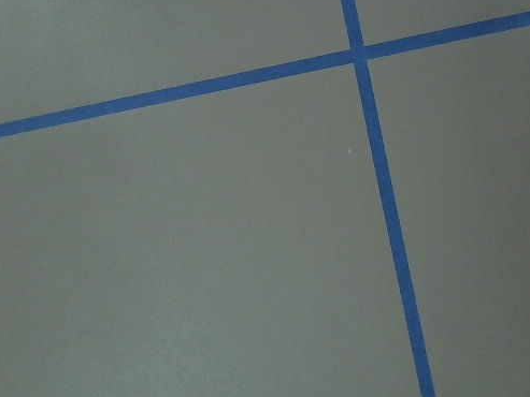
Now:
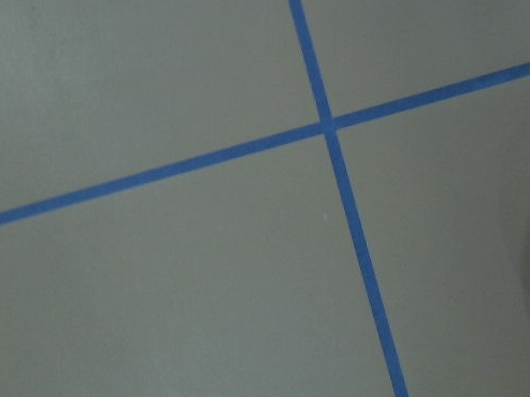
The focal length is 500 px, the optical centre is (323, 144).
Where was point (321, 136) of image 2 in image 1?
[351, 65]
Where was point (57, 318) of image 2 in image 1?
[59, 241]
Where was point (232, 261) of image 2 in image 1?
[248, 193]
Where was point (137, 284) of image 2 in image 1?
[145, 211]
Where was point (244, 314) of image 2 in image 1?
[257, 249]
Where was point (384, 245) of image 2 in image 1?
[410, 185]
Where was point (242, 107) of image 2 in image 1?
[267, 29]
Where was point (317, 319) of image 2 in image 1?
[334, 258]
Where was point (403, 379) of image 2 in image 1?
[420, 324]
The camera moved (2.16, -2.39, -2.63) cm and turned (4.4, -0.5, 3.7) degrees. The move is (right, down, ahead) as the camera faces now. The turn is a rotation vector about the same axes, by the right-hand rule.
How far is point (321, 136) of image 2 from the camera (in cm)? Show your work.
Same point in image 1: (351, 65)
Lens distortion: small
Without the rotation = (351, 65) rotated by (-4.4, 0.5, -3.7) degrees = (351, 102)
Shift in y = 102 - 136 = -34 px
Pixels from centre = 102 - 144 = -42 px
Depth = (focal length × move down - pixels from centre × move ahead) / shift = (500 × (-2.39) - (-42) × (-2.63)) / (-34) = (-1195 - 110.46) / (-34) = -1305.46 / (-34) = 38.4 cm
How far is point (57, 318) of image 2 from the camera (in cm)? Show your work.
Same point in image 1: (59, 241)
Lens distortion: small
Without the rotation = (59, 241) rotated by (-4.4, 0.5, -3.7) degrees = (68, 298)
Shift in y = 298 - 318 = -20 px
Pixels from centre = 298 - 144 = 154 px
Depth = (focal length × move down - pixels from centre × move ahead) / shift = (500 × (-2.39) - 154 × (-2.63)) / (-20) = (-1195 - (-405.02)) / (-20) = -789.98 / (-20) = 39.5 cm
